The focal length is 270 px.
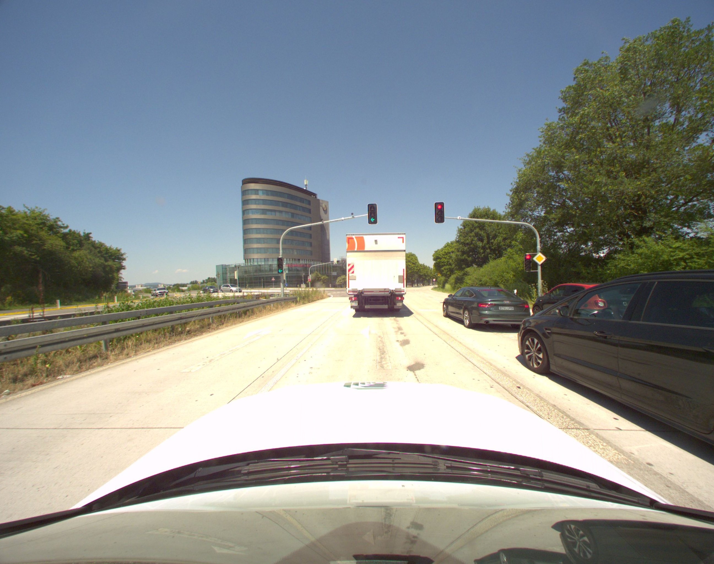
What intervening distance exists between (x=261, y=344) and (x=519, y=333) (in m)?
5.79

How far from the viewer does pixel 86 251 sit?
3848cm

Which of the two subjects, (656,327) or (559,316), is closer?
(656,327)

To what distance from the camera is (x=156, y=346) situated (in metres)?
6.69

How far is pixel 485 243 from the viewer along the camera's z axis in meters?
40.2

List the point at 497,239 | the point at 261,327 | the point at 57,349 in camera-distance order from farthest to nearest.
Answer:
the point at 497,239 → the point at 261,327 → the point at 57,349

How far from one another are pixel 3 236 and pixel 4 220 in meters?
1.66

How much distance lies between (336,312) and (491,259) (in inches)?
1381

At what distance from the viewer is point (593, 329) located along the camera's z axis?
334cm

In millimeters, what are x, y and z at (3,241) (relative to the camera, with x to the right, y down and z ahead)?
(-27840, -2999, 20722)

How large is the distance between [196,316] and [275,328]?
8.19 feet

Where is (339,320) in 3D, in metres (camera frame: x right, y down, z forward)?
(-0.92, 1.64, 10.96)

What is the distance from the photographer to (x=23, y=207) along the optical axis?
2941 centimetres

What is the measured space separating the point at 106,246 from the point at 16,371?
67148 mm

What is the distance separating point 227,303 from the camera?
11173 millimetres

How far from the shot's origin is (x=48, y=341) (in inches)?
186

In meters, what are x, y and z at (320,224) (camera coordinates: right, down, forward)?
(-2.90, -3.84, 18.51)

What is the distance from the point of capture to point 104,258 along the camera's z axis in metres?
45.8

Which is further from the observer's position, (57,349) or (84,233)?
(84,233)

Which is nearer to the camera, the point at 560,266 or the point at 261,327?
the point at 261,327

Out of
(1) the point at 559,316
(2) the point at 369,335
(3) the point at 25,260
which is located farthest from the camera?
(3) the point at 25,260

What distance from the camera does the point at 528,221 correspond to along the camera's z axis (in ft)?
61.4

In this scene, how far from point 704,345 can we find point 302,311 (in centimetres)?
1376
